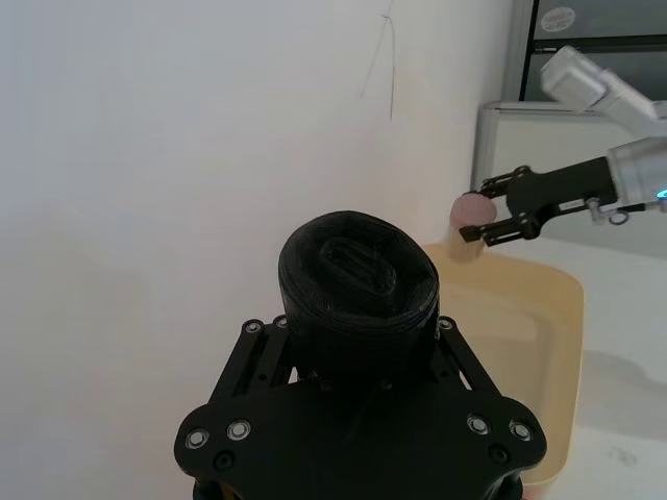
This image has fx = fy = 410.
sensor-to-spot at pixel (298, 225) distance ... 369 mm
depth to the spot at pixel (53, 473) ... 207 mm
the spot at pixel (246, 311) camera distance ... 328 mm
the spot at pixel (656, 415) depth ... 463 mm
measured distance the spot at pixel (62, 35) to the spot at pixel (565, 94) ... 338 mm
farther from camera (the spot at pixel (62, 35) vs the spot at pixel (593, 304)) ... the spot at pixel (593, 304)
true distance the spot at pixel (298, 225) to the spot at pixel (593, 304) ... 535 mm
